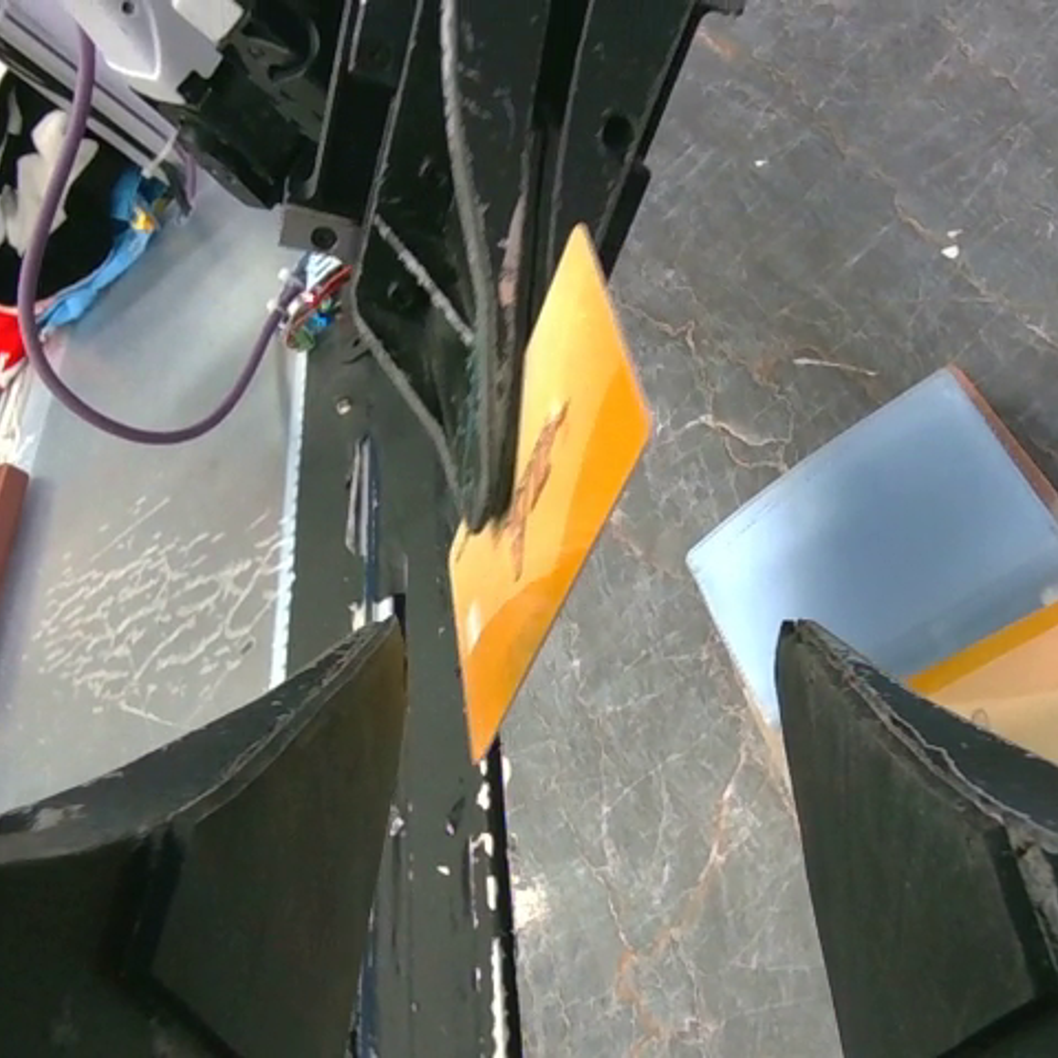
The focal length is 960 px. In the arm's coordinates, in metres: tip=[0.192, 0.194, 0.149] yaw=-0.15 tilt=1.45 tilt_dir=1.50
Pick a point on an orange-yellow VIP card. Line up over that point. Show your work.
Orange-yellow VIP card: at (1041, 682)
Going straight down, the gripper lands at: (589, 639)
Gap right in the image ≈ 0.046 m
Gap up in the image ≈ 0.024 m (measured in the arm's xy plane; from this camera angle, the point appears below the landing spot)
Image right, in the arm's axes = (cos(yaw), sin(yaw)) = (cos(-0.15), sin(-0.15)) = (0.989, -0.149)
Image up, in the arm's axes = (-sin(yaw), cos(yaw)) = (0.149, 0.989)
Move = gap right * image right + gap up * image up = 0.046 * (0.989, -0.149) + 0.024 * (0.149, 0.989) = (0.049, 0.017) m
Goal = tip + move = (0.192, 0.194) + (0.049, 0.017) = (0.241, 0.211) m
Distance to move = sqrt(0.049^2 + 0.017^2) = 0.052 m
Lined up already (within 0.02 m)? 0.052 >= 0.02, so no
